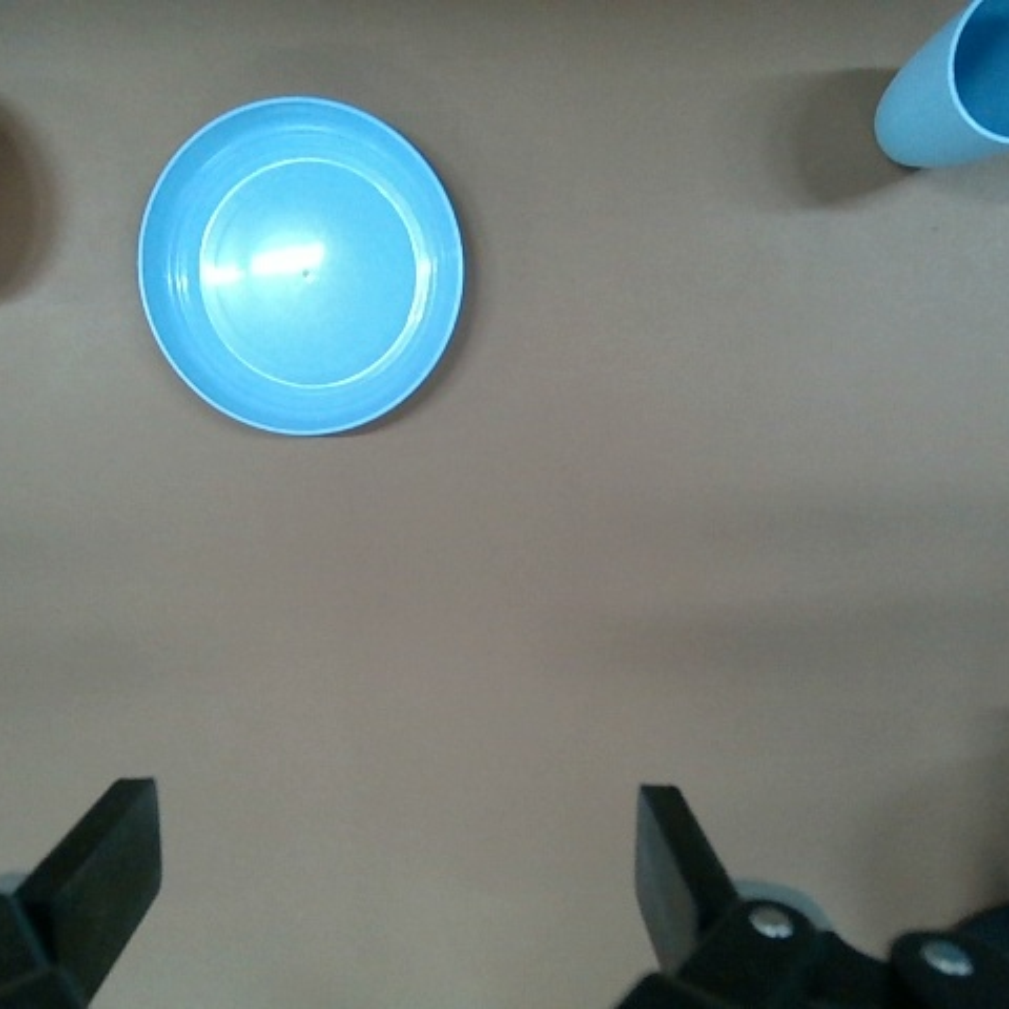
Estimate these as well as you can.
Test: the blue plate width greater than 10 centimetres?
Yep

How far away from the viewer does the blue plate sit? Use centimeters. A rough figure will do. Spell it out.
Fifty-one centimetres

